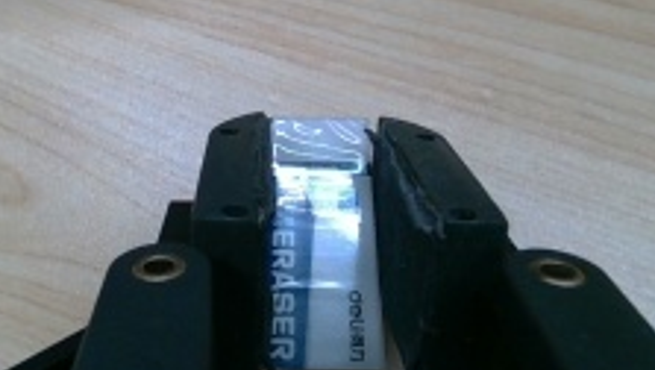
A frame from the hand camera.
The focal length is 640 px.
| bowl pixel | not in the image |
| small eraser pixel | x=321, y=268 |
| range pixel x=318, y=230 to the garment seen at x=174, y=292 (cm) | not in the image |
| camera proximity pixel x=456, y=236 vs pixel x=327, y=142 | pixel x=456, y=236 |
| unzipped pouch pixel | no unzipped pouch in this image |
